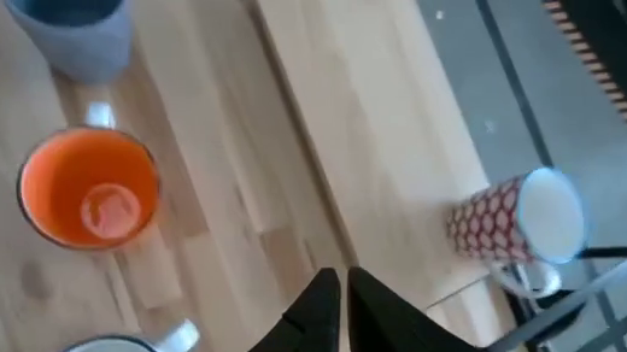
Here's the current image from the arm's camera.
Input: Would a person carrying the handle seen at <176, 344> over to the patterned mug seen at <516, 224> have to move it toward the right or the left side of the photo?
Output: Right
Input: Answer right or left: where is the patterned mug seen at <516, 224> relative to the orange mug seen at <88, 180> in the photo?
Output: Right
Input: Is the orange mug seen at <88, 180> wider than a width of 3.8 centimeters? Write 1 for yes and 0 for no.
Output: 1
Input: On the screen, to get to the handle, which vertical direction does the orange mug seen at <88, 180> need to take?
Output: Down
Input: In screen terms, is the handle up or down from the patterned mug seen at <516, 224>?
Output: Down
